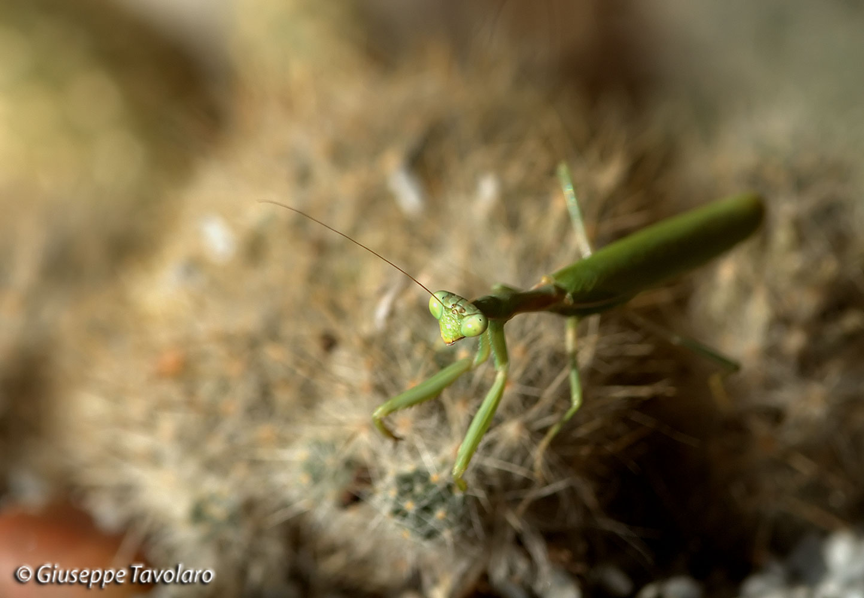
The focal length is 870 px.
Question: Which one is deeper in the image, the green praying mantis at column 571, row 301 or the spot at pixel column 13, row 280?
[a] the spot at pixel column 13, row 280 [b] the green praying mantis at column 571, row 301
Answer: a

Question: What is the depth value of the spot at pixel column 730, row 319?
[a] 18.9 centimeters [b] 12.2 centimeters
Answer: b

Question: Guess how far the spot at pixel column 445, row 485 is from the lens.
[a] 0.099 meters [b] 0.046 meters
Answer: a

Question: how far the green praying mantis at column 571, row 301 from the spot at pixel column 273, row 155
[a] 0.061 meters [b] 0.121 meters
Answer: a

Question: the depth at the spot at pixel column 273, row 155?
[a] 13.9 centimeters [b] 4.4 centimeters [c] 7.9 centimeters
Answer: a

